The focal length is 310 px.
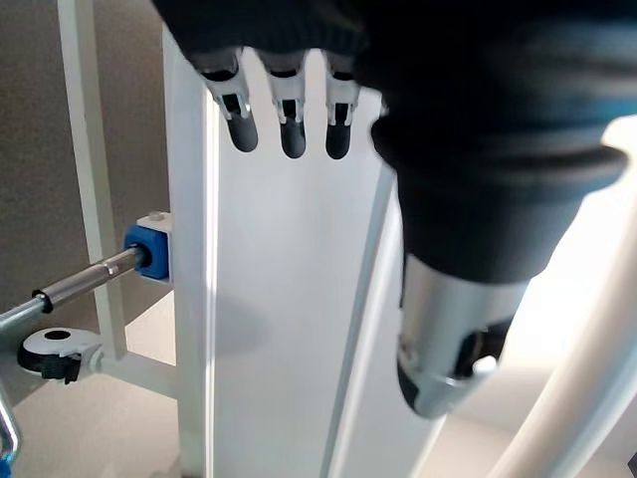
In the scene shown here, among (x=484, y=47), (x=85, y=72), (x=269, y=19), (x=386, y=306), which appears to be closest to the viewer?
(x=484, y=47)

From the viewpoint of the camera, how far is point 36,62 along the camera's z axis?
424 millimetres

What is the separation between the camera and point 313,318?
0.821 feet

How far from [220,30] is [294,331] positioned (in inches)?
8.64

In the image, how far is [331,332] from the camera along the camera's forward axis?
0.807 feet

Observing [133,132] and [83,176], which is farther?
[133,132]

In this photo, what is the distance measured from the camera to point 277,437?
12.03 inches

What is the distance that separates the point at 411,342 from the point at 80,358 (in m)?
0.576

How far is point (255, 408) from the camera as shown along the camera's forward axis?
306 millimetres

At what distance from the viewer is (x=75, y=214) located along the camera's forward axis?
0.511 metres

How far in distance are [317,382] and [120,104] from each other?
57.4cm

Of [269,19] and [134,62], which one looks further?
[134,62]

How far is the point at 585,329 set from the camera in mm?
173

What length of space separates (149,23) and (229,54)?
636mm

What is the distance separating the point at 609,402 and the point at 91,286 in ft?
1.264

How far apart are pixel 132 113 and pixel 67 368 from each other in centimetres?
44.2

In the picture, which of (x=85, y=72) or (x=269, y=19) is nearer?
(x=269, y=19)

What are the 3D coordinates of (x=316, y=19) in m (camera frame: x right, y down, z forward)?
(-0.002, -0.047, 0.061)

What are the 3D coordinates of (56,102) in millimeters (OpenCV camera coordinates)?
(-398, -230, 457)

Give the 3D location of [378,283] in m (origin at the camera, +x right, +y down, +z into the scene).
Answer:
(0.038, 0.019, 0.219)

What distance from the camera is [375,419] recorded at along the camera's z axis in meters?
0.256

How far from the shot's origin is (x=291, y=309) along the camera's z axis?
0.257 metres

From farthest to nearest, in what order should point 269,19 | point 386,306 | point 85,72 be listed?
point 85,72 → point 386,306 → point 269,19
